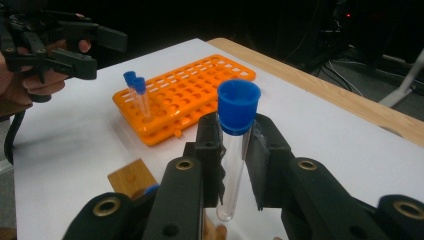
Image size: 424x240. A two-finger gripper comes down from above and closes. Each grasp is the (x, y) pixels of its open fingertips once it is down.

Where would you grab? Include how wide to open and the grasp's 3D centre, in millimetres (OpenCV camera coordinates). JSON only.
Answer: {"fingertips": [[127, 101], [150, 89]], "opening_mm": 37, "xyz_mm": [-101, -34, 305]}

